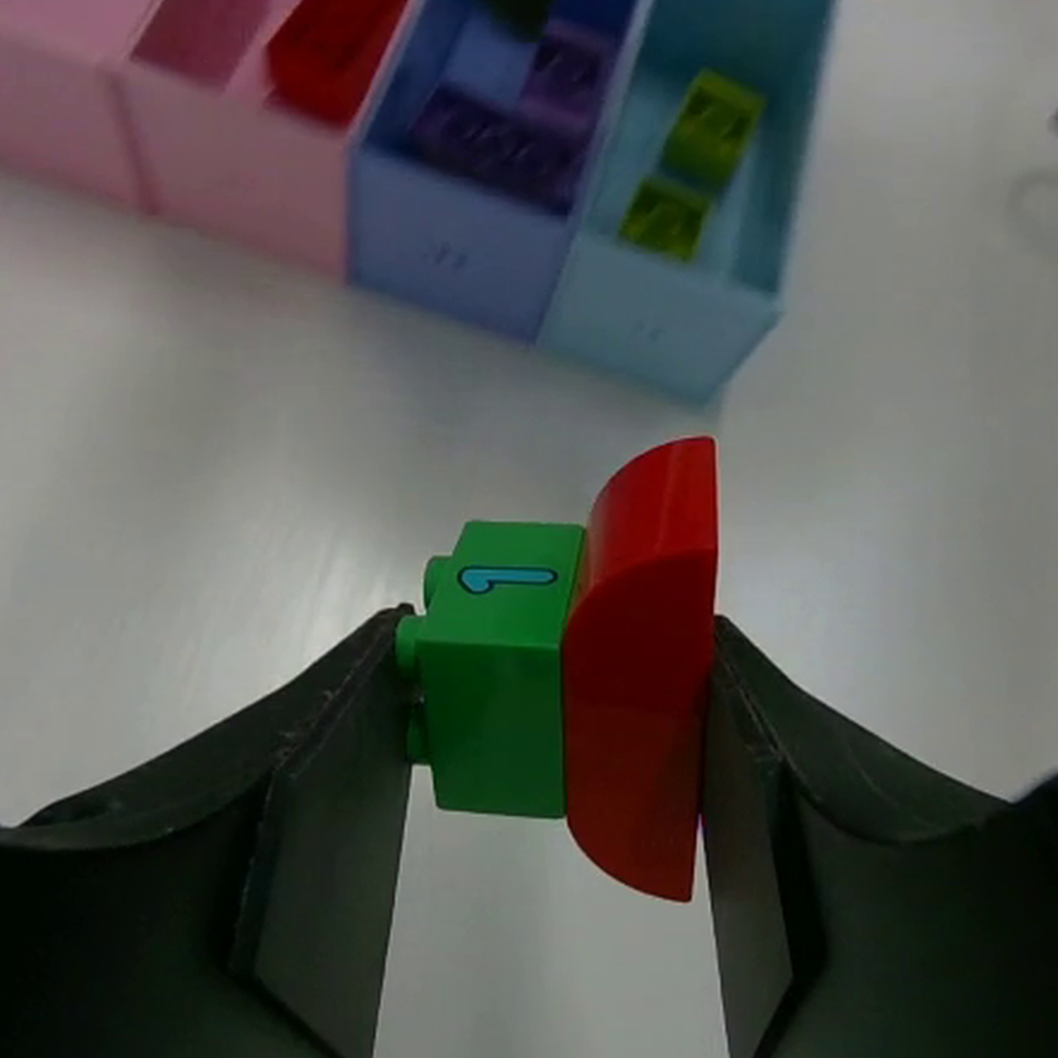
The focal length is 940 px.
How much does the square green brick located at (x=491, y=692) measure along its longest side? Report lengths in mm. A rough figure will do. Just the number. Answer: 44
What's the distance to the rounded red brick located at (x=642, y=664) from the camera position? Report lengths in mm. A rough figure will do. Just the number. Answer: 122
From the camera, how far is the square green brick located at (x=491, y=692)? Report lengths in mm. A rough figure will do. Just the number. Answer: 127
